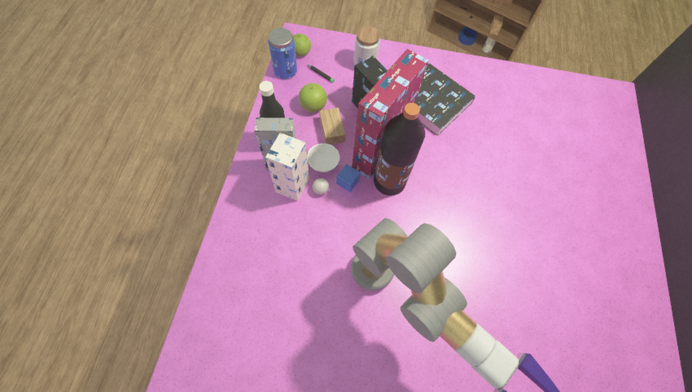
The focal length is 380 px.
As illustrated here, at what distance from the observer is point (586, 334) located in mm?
885

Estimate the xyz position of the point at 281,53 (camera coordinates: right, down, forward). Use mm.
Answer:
(-182, -400, 1071)

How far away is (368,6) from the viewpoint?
2.57m

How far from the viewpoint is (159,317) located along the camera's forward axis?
5.521ft

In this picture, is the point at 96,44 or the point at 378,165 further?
the point at 96,44

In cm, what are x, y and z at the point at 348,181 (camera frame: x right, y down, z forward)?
(0.5, -3.7, 97.9)

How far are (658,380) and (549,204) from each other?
0.45m

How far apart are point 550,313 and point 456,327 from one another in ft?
1.33

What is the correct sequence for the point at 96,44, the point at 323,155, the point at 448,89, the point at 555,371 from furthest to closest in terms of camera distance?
the point at 96,44 → the point at 448,89 → the point at 323,155 → the point at 555,371

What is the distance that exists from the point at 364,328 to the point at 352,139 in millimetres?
513

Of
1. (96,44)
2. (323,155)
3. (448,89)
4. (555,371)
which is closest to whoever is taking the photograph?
(555,371)

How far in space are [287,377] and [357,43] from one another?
892 mm

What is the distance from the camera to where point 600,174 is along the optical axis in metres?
1.07

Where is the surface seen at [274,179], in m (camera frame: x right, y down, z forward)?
(-0.175, -0.041, 0.934)

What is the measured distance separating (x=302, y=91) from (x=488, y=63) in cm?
61.8

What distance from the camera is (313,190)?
39.96 inches

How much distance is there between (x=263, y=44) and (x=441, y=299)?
7.171 ft

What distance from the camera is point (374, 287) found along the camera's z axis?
0.88m

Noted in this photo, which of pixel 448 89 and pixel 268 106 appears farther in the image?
pixel 448 89

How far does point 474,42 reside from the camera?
245.0 cm

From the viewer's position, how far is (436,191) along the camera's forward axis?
1028 millimetres

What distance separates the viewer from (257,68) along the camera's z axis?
2.30 meters

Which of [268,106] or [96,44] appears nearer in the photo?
[268,106]
